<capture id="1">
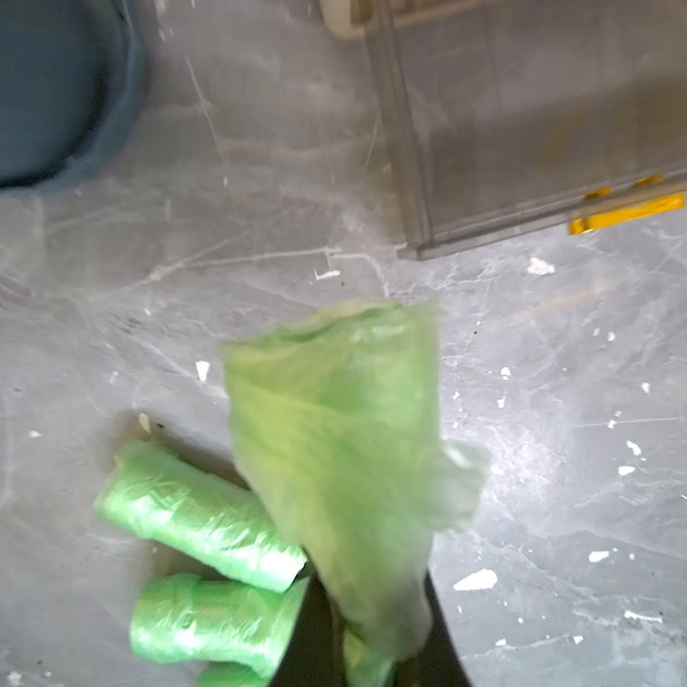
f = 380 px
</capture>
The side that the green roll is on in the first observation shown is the left.
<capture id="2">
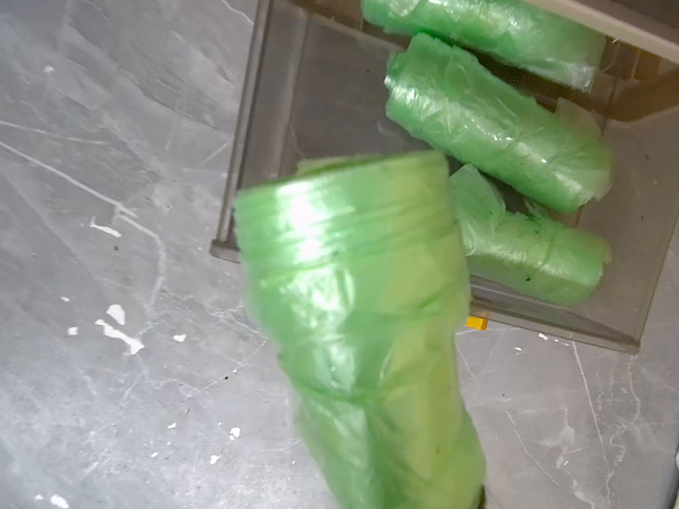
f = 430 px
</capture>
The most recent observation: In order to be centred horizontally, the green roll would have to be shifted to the left.
